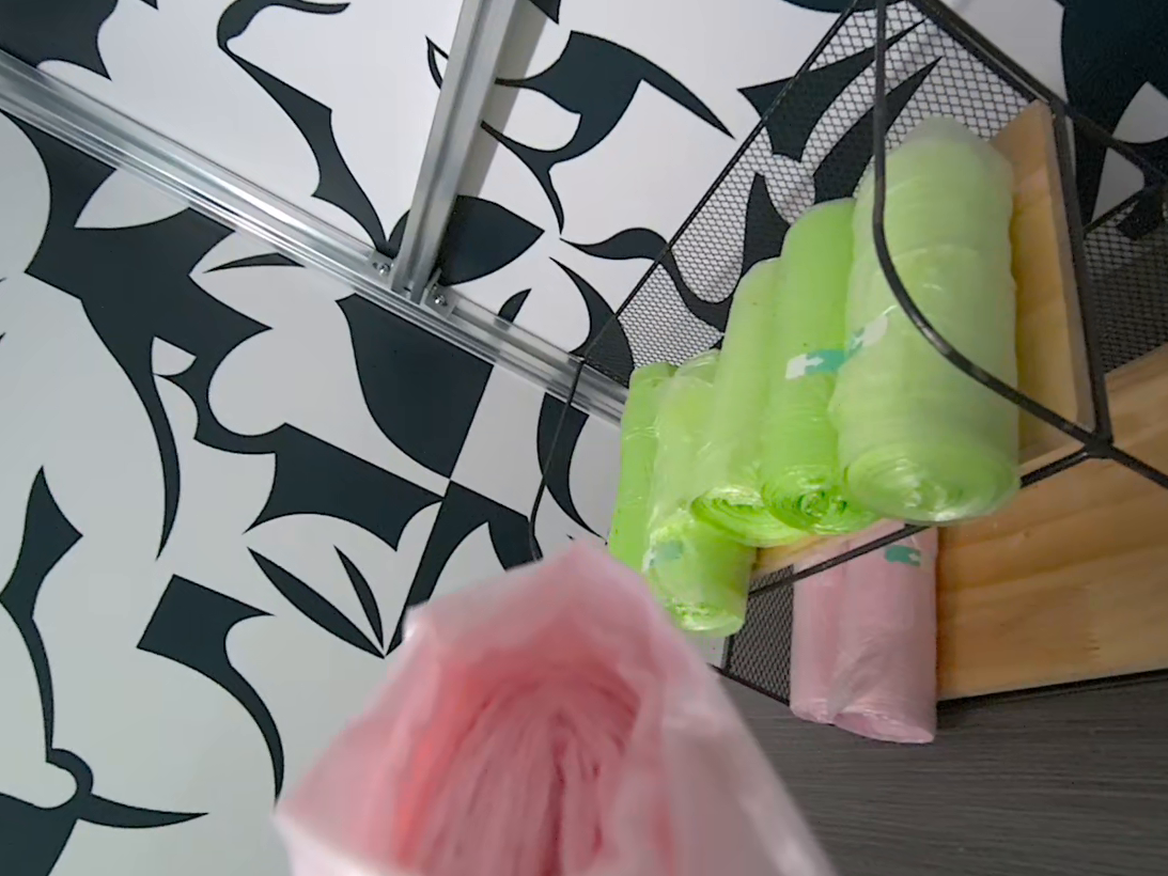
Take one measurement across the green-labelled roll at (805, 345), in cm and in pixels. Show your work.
True span ≈ 13.6 cm
Edge pixels: (796, 221), (821, 533)
Apparent span = √((821 − 796)² + (533 − 221)²) = 313 px
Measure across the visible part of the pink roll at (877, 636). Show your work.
True span ≈ 9.0 cm
Edge pixels: (793, 636), (935, 636)
Apparent span = 935 − 793 = 142 px
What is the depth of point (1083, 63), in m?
0.387
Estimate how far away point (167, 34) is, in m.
0.557
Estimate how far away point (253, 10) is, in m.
0.515
